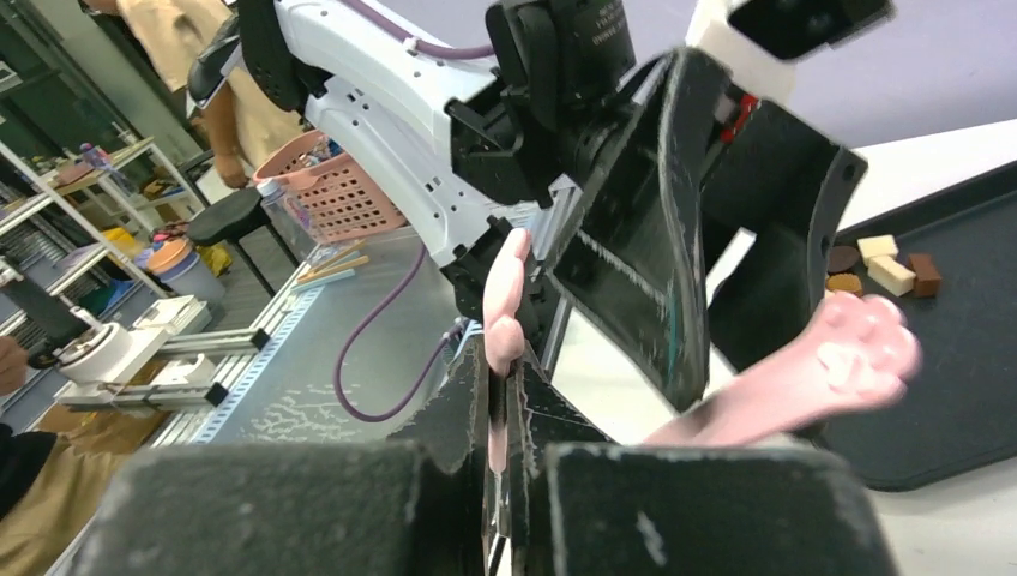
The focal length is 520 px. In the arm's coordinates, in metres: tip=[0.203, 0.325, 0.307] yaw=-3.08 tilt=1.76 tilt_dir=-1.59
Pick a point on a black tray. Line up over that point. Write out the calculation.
Black tray: pixel (960, 373)
Spot straight below the gripper: below the image
Gap right in the image ≈ 0.251 m
Gap up in the image ≈ 0.152 m
Image right, in the arm's axes = (cos(yaw), sin(yaw)) = (cos(-3.08), sin(-3.08)) = (-0.998, -0.062)
Image up, in the arm's axes = (-sin(yaw), cos(yaw)) = (0.062, -0.998)
Move = gap right × image right + gap up × image up = 0.251 × (-0.998, -0.062) + 0.152 × (0.062, -0.998) = (-0.241, -0.167) m
New position = tip + move = (0.203, 0.325) + (-0.241, -0.167) = (-0.038, 0.158) m
Distance to move = √((-0.241)² + (-0.167)²) = 0.293 m
Already lined up (within 0.02 m)? 0.293 ≥ 0.02, so no
